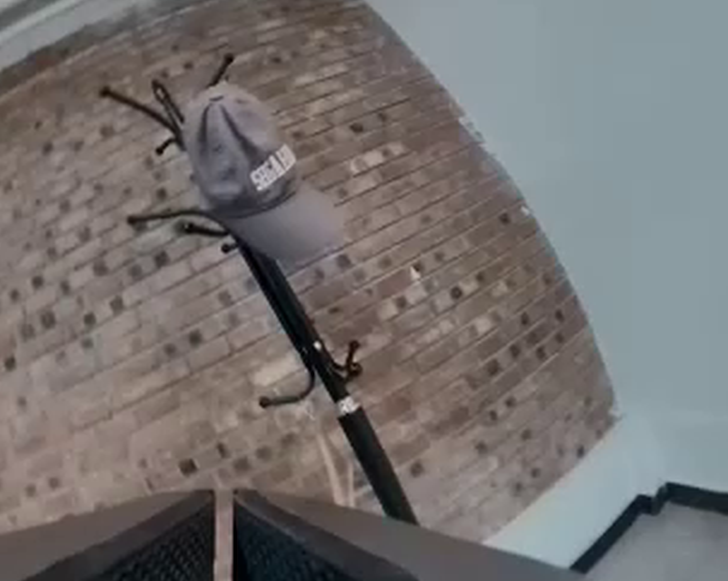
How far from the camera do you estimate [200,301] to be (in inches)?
36.16

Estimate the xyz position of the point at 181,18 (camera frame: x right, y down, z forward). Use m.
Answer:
(-0.610, -1.085, 1.114)

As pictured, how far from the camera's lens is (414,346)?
110.4 centimetres

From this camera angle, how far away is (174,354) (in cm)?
86.5

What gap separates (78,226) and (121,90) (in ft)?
1.755

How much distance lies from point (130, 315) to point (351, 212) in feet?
2.363

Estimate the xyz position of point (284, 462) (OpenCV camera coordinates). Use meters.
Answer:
(-0.189, 0.462, 0.912)

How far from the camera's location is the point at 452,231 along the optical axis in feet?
4.056

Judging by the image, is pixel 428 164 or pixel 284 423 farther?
pixel 428 164

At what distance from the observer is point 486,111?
4.282 ft

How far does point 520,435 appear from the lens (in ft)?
3.866

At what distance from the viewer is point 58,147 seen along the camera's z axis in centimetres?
86.0

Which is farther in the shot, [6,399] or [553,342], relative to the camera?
[553,342]

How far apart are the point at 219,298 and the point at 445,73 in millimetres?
1174

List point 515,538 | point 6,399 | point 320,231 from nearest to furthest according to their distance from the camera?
point 320,231
point 6,399
point 515,538

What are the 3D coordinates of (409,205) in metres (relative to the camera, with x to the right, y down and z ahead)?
(0.150, -0.268, 1.203)

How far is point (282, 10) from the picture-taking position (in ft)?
4.125

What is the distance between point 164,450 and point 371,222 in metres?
0.891

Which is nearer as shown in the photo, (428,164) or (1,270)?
(1,270)

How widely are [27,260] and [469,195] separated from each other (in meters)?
1.446

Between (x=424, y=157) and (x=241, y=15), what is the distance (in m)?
0.885

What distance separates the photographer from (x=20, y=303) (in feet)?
2.399

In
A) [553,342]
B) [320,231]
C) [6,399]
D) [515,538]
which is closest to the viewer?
[320,231]
